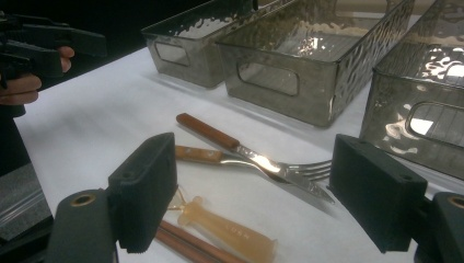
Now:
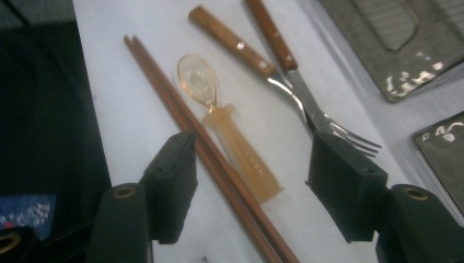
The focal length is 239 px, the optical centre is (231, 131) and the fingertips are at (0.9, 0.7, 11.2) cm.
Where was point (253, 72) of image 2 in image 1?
[205, 164]
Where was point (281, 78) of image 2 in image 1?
[230, 155]
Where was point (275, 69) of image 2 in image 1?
[222, 152]
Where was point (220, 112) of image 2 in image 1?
[190, 206]
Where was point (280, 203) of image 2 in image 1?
[283, 258]
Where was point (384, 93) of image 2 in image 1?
[317, 124]
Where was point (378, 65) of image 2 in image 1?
[300, 110]
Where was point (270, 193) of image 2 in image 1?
[265, 251]
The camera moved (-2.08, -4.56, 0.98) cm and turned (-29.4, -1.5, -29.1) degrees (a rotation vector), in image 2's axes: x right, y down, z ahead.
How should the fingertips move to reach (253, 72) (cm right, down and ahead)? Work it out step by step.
In image 1: (205, 164)
Lens distortion: small
Corrected for the turn = (205, 164) rotated by (29.4, 1.5, 29.1) degrees = (228, 25)
Parallax in y = 25 − 72 = -47 px
Pixels from centre = 25 − 131 = -106 px
Depth = (focal length × move down − pixels from centre × move ahead) / parallax = (239 × (-4.56) − (-106) × 0.98) / (-47) = (-1089.84 − (-103.88)) / (-47) = -985.96 / (-47) = 21.0 cm
Right of the camera = (x − centre x) × depth / focal length = (253 − 231) × 21.0 / 239 = 1.9 cm
Down from the camera = (y − centre y) × depth / focal length = (72 − 131) × 21.0 / 239 = -5.2 cm
From the fingertips = (right, down, depth) − fingertips = (1.9, -5.2, 21.0) − (0.9, 0.7, 11.2) = (1.0, -5.9, 9.8) cm
Would the fingertips close on that exact spot? no
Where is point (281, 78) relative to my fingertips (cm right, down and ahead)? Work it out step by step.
In image 1: (230, 155)
Lens distortion: small
Corrected for the turn = (230, 155) rotated by (29.4, 1.5, 29.1) degrees = (257, 30)
Parallax in y = 30 − 78 = -48 px
Pixels from centre = 30 − 131 = -101 px
Depth = (focal length × move down − pixels from centre × move ahead) / parallax = (239 × (-4.56) − (-101) × 0.98) / (-48) = (-1089.84 − (-98.98)) / (-48) = -990.86 / (-48) = 20.6 cm
Right of the camera = (x − centre x) × depth / focal length = (281 − 231) × 20.6 / 239 = 4.3 cm
Down from the camera = (y − centre y) × depth / focal length = (78 − 131) × 20.6 / 239 = -4.6 cm
From the fingertips = (right, down, depth) − fingertips = (4.3, -4.6, 20.6) − (0.9, 0.7, 11.2) = (3.4, -5.3, 9.4) cm
Would the fingertips close on that exact spot? no
